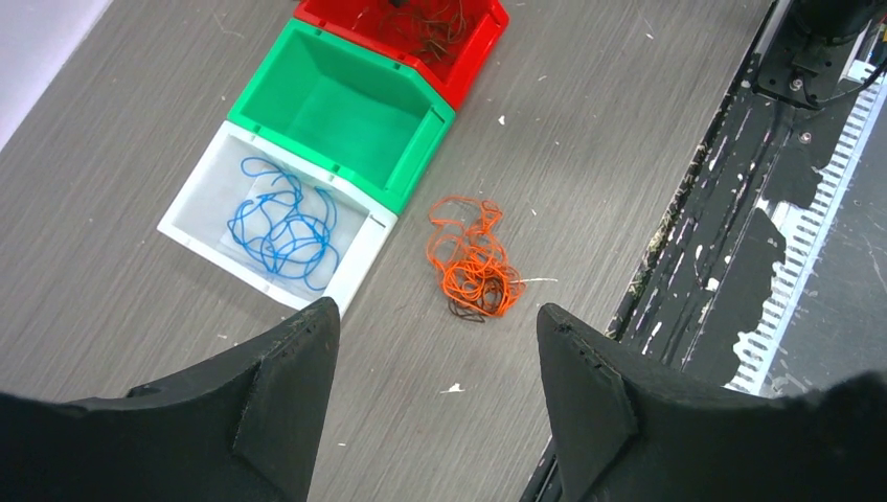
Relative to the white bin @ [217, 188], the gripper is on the right.
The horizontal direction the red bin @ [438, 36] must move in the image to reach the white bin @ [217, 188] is left.
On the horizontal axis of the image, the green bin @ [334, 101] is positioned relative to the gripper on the left.
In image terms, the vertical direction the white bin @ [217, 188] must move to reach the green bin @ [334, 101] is up.
